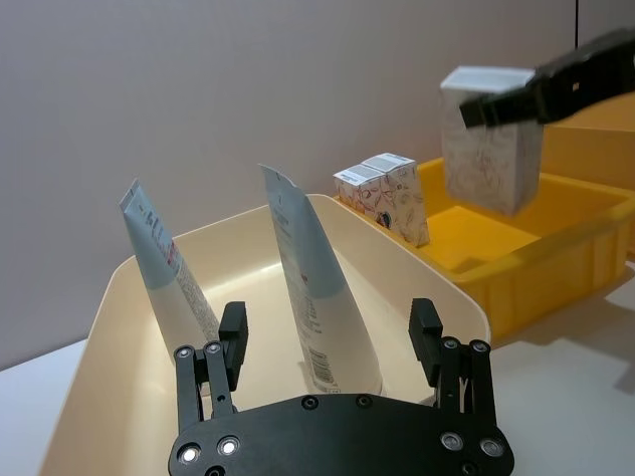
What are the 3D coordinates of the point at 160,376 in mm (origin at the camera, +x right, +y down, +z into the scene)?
(-146, 128, 363)

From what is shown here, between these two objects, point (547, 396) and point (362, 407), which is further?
point (547, 396)

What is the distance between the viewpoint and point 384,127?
0.497 meters

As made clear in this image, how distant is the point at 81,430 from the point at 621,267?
41.1 centimetres

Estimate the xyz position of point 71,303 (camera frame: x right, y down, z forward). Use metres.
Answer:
(-0.284, 0.076, 0.452)

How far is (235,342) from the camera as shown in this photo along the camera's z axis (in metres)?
0.163

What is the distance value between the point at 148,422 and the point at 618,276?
15.63 inches

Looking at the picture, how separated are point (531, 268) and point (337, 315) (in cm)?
14.9

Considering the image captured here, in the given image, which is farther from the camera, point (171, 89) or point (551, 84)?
point (171, 89)

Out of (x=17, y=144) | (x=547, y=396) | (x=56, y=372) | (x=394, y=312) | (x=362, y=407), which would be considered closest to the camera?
(x=362, y=407)

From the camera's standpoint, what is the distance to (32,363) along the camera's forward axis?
447 millimetres

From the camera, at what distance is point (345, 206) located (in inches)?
17.10

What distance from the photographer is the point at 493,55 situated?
50.8 centimetres

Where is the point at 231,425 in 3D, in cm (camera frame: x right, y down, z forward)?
(-2.5, 5.5, 11.6)

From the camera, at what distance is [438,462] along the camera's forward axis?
0.343ft

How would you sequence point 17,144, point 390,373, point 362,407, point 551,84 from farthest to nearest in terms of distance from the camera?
point 17,144 > point 390,373 > point 551,84 > point 362,407

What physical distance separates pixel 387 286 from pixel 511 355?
0.112 metres

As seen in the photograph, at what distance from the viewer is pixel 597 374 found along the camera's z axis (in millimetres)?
256

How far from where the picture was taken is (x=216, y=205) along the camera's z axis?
0.466 m

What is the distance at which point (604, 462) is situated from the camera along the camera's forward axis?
0.687ft

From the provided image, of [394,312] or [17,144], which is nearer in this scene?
[394,312]

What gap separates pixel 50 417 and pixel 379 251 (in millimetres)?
342

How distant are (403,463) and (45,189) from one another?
0.443 metres
